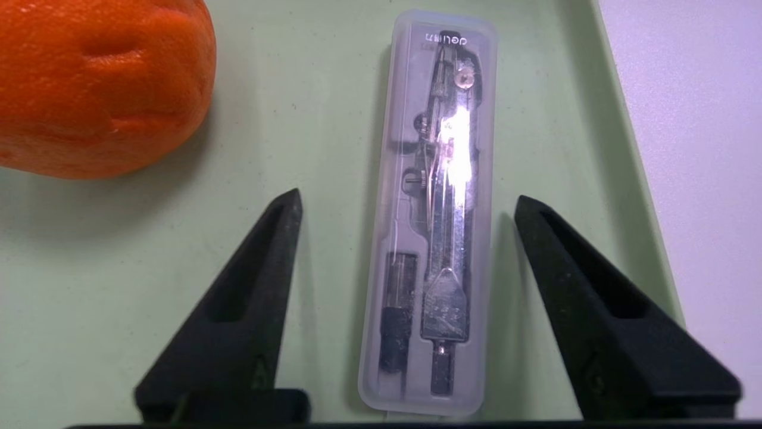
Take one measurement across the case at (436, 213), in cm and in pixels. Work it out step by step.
Real span: about 3.6 cm
Opposite edges: (376, 208), (490, 218)
Apparent span = sqrt((490 - 376)^2 + (218 - 208)^2) = 114 px
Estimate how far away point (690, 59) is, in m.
0.15
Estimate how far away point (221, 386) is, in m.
0.06
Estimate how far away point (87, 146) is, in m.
0.09
